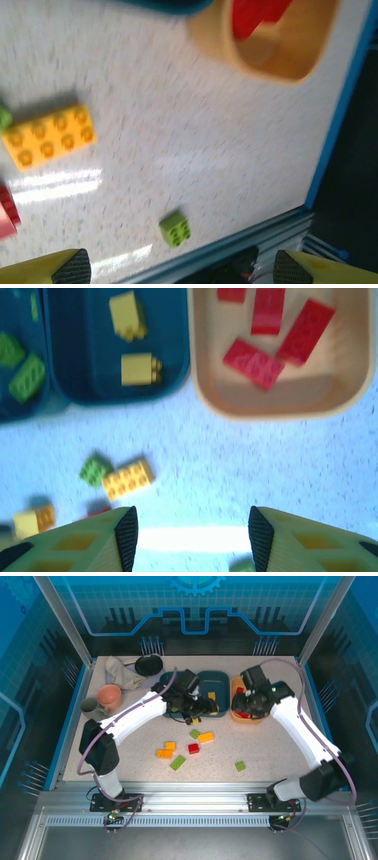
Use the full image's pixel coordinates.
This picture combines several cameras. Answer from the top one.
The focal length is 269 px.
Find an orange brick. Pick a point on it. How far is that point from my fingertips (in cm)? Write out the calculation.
Where the fingertips would meet: at (181, 262), depth: about 9.3 cm
Orange brick: at (48, 135), depth: about 19.9 cm
Ahead = object depth - fingertip depth = 19.9 - 9.3 = 10.6 cm
Right of the fingertips: about -9.8 cm
Down from the fingertips: about -5.6 cm
Distance = sqrt(ahead^2 + right^2 + down^2) = sqrt(10.6^2 + (-9.8)^2 + (-5.6)^2) = 15.5 cm
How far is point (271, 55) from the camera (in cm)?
33.0
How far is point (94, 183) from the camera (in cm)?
26.0
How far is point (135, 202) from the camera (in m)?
0.298
